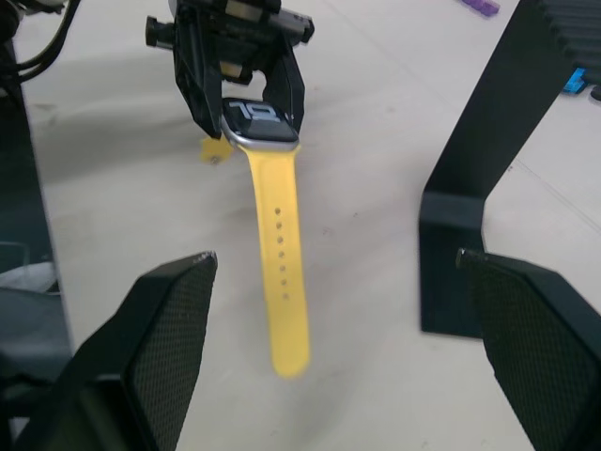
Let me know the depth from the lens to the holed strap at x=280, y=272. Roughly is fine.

186 mm

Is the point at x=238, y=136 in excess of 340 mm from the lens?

no

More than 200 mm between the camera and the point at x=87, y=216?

yes

